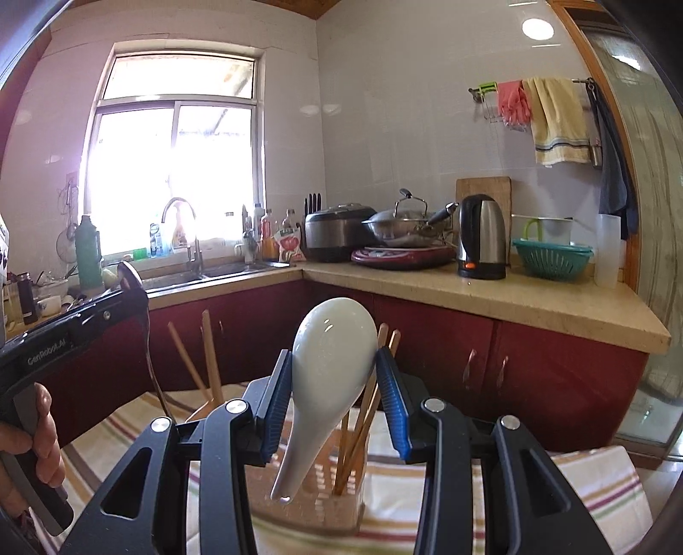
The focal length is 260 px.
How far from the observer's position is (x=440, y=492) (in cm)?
4.3

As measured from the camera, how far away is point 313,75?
4.806 feet

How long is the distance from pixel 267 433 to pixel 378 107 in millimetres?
1587

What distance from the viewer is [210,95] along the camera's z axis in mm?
1144

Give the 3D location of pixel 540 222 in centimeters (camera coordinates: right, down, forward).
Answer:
(64.1, -21.6, 59.9)

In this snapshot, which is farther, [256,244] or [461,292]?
[256,244]

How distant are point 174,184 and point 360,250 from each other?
3.659ft

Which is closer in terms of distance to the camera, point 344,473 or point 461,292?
point 344,473

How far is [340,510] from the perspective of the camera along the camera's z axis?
0.188 meters

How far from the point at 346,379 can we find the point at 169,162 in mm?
1586

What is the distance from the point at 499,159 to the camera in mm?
797

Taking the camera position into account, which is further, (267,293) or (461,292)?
(267,293)

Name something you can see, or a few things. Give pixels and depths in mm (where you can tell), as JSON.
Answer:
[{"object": "beige stone counter", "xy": [512, 299], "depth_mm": 435}, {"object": "bright window", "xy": [175, 171]}, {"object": "white ceramic soup spoon", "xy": [329, 359], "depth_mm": 112}]

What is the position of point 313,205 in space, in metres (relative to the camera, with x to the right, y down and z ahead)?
(-0.103, -0.447, 1.294)

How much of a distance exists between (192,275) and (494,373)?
1.219 meters

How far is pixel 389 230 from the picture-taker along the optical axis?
0.875 metres

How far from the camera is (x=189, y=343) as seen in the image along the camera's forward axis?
0.748 metres

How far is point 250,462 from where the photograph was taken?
64 mm
